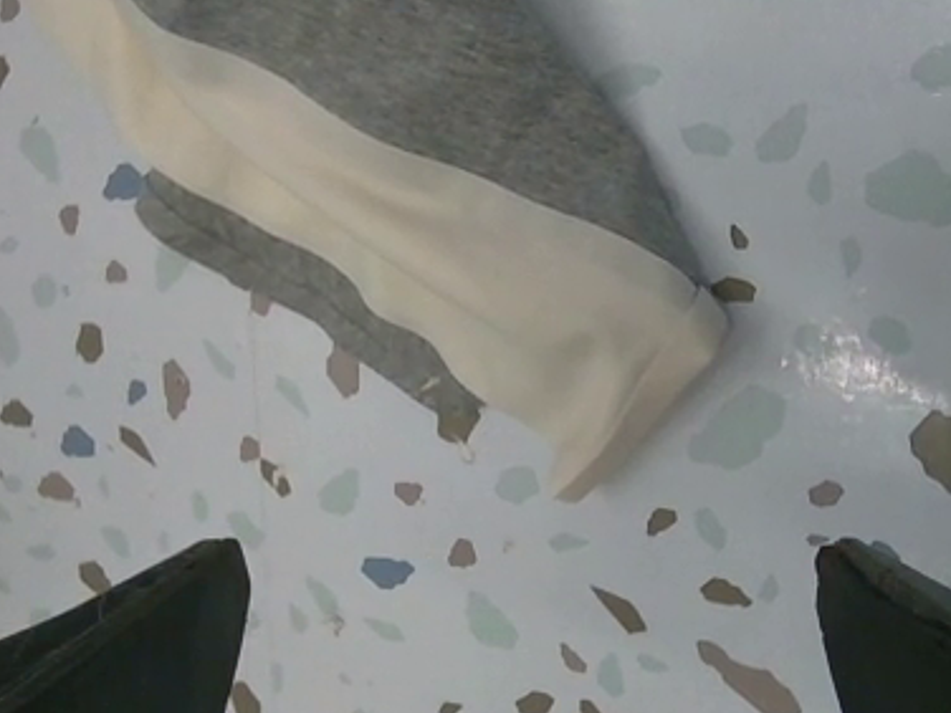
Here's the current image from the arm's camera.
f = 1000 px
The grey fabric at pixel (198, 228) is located 178 mm from the end effector's fingertips.
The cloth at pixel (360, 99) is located 127 mm from the end effector's fingertips.
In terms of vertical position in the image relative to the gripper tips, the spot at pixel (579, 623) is further down.
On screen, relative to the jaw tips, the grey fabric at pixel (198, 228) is higher.
